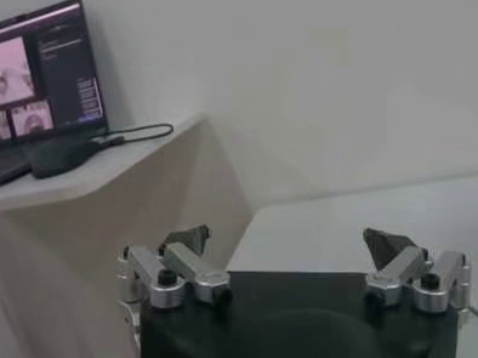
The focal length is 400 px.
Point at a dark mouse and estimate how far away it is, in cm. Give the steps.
Pixel: (58, 157)
Endpoints: (32, 166), (100, 145)
Span in pixels = √((100 - 32)² + (166 - 145)²) = 71 px
Actual span ≈ 9.6 cm
Distance = focal length × actual span / span in pixels = 400 × 9.6 / 71 = 54.1 cm
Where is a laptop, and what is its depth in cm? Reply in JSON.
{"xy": [21, 63], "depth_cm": 79.5}
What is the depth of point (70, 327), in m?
0.973
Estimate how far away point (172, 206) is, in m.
0.822
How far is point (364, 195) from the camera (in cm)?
69.0
